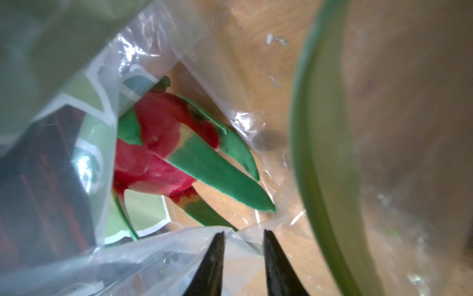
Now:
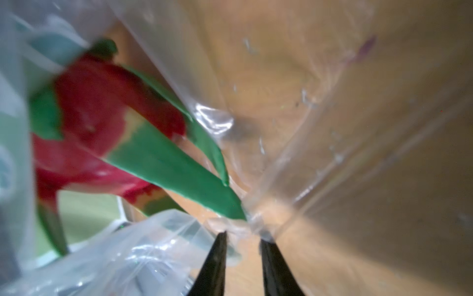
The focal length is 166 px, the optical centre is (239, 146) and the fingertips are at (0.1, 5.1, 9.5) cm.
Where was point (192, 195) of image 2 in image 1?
[228, 191]
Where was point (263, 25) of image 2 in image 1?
[285, 66]
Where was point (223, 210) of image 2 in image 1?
[252, 206]
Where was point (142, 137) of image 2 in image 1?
[192, 144]
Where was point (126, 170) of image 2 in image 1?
[181, 169]
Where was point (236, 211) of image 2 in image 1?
[265, 205]
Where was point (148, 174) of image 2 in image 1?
[196, 172]
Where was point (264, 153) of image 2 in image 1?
[289, 159]
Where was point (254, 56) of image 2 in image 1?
[278, 88]
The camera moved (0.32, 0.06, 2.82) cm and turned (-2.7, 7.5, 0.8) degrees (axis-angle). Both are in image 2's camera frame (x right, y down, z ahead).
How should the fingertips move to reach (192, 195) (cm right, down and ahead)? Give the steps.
Match in image 1: (228, 191)
Lens distortion: small, but non-square pixels can throw off triangulation
Depth by eye ≈ 10.4 cm
Right of the camera ≈ -2.9 cm
Down from the camera ≈ 2.9 cm
From the fingertips = (right, down, depth) − fingertips = (-2.9, 2.9, 10.4) − (0.1, 5.1, 9.5) = (-3.0, -2.2, 0.9) cm
Is that point where the fingertips would close? no
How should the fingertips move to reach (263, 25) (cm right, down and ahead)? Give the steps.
Match in image 1: (285, 66)
Lens distortion: small
With the camera's turn undone = (285, 66) rotated by (2.7, -7.5, -0.8) degrees = (262, 58)
Shift in y = 58 − 25 = 33 px
Pixels from centre = 58 − 146 = -88 px
Depth = (focal length × move down − pixels from centre × move ahead) / shift = (166 × 0.06 − (-88) × 2.82) / 33 = (9.96 − (-248.16)) / 33 = 258.12 / 33 = 7.8 cm
Right of the camera ≈ 1.1 cm
Down from the camera ≈ -5.3 cm
From the fingertips = (right, down, depth) − fingertips = (1.1, -5.3, 7.8) − (0.1, 5.1, 9.5) = (1.0, -10.4, -1.7) cm
Is that point where the fingertips would close? no
